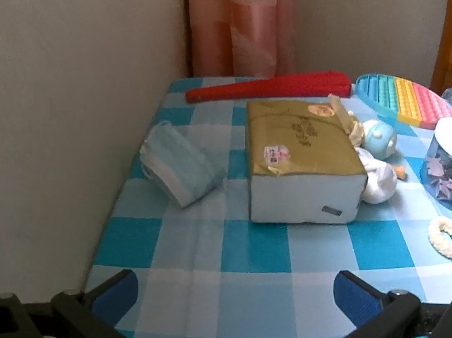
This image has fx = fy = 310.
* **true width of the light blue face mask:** 5.5 cm
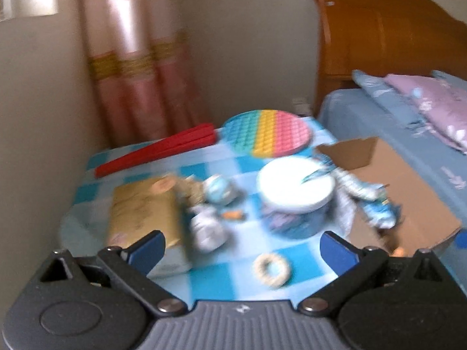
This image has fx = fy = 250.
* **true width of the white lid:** 10.0 cm
